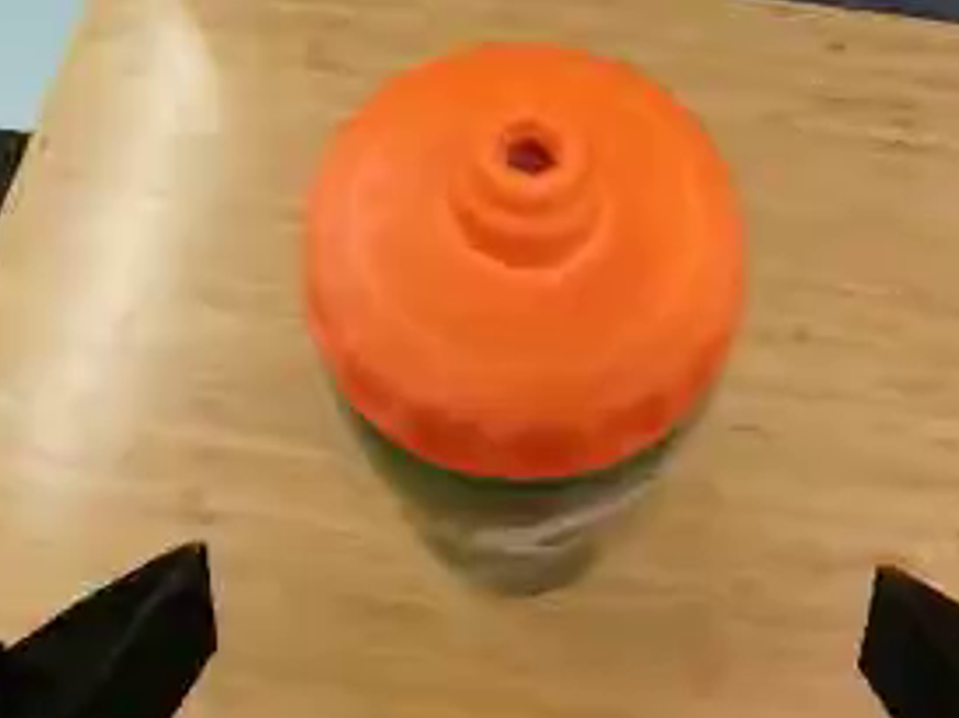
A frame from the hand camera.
**Question:** depth of the ribbed orange bottle cap at pixel x=523, y=243
(1) 112 mm
(2) 196 mm
(3) 64 mm
**Answer:** (1)

**Question:** In the real world, how wide is the ribbed orange bottle cap at pixel x=523, y=243?
(1) 64 mm
(2) 34 mm
**Answer:** (1)

